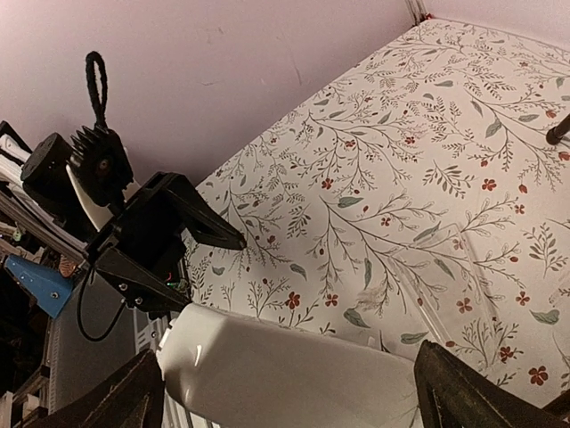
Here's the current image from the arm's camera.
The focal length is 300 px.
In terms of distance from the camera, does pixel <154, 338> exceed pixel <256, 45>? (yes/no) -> no
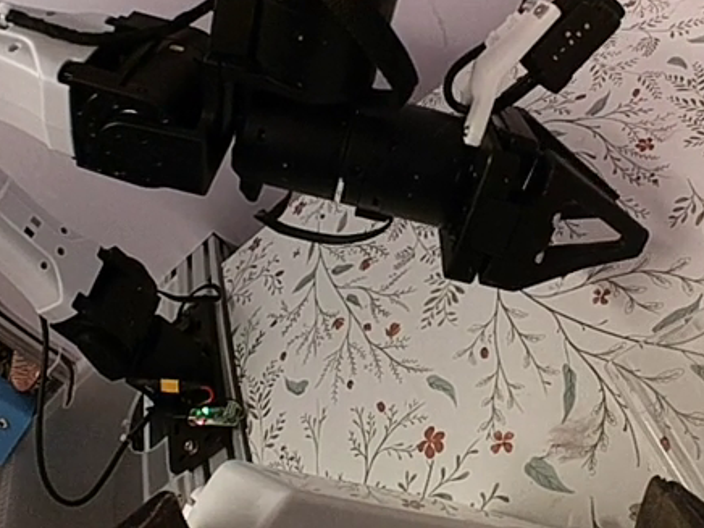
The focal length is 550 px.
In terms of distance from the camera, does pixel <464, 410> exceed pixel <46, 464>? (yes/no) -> no
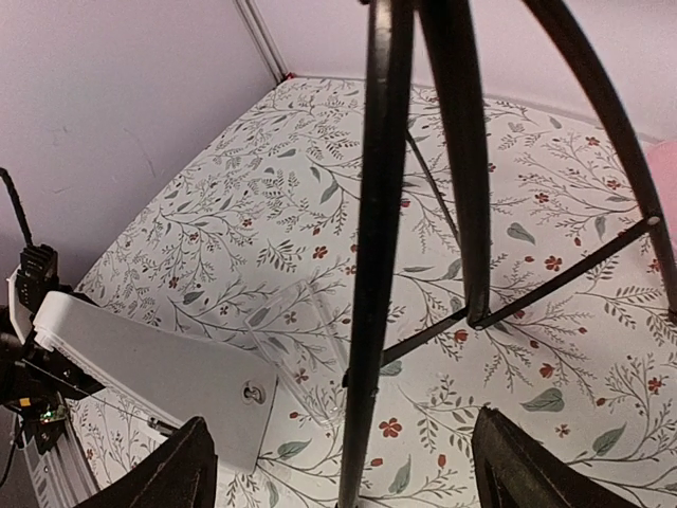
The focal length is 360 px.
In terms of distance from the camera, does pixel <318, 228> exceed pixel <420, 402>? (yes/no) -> yes
